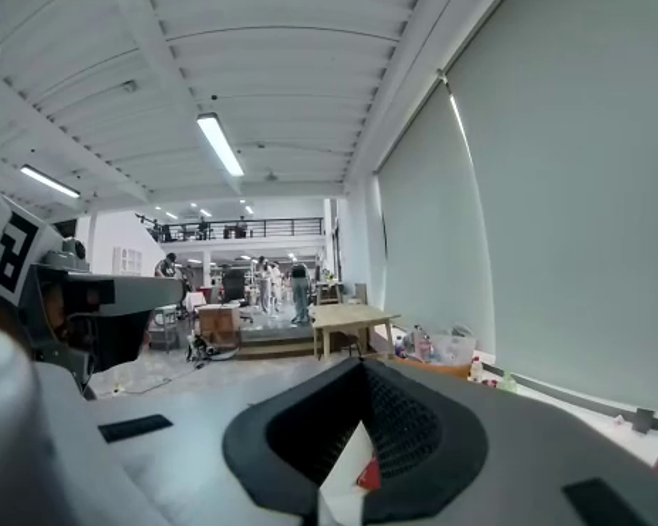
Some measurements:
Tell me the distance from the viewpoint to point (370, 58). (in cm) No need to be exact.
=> 136
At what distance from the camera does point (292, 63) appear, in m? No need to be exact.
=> 1.40
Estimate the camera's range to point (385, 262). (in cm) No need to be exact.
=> 271
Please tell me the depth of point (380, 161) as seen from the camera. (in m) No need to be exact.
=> 2.52
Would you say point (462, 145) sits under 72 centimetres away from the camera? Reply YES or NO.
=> NO
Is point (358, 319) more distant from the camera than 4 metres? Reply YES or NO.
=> NO
